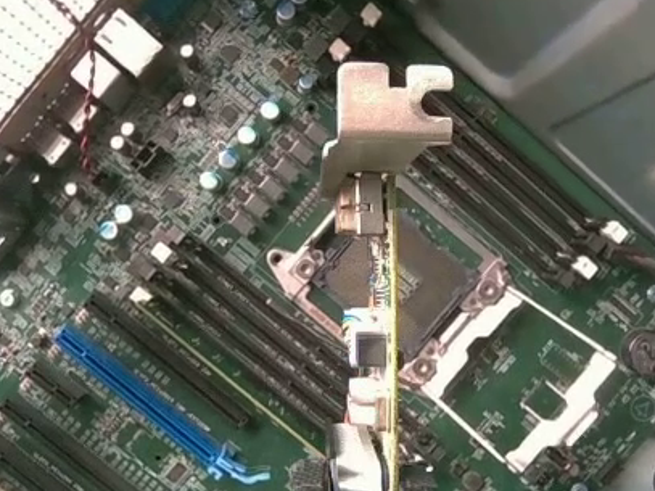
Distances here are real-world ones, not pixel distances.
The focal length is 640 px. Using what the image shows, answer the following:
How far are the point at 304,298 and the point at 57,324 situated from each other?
0.375ft

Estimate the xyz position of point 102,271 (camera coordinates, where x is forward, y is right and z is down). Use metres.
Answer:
(0.288, -0.103, 0.012)

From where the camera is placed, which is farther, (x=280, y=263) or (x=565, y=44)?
(x=280, y=263)

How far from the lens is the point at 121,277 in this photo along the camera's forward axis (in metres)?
0.288

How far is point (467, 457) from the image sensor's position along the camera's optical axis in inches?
11.48

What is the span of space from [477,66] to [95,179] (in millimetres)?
174

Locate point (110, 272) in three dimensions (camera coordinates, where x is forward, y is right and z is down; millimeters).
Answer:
(288, -99, 13)

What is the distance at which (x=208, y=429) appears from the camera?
11.30 inches

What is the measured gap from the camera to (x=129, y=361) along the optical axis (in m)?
0.286

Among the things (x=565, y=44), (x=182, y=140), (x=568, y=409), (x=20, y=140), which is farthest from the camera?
(x=182, y=140)

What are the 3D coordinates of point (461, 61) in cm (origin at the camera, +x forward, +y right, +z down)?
(29.3, 6.0, -8.3)

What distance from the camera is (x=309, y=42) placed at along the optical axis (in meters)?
0.290

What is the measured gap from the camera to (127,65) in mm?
261

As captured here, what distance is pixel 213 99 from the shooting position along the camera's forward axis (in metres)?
0.291

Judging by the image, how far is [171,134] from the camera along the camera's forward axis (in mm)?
289

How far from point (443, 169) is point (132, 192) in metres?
0.141

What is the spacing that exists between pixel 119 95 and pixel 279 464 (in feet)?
0.588

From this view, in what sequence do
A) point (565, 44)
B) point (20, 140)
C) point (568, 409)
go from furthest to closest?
point (20, 140) > point (568, 409) > point (565, 44)

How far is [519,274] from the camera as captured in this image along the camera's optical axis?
11.53 inches

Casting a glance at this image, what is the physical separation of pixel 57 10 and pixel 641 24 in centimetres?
19.4

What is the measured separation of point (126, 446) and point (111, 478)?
1.6 centimetres

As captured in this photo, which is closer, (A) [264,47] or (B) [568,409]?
(B) [568,409]

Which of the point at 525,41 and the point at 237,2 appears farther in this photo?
the point at 237,2
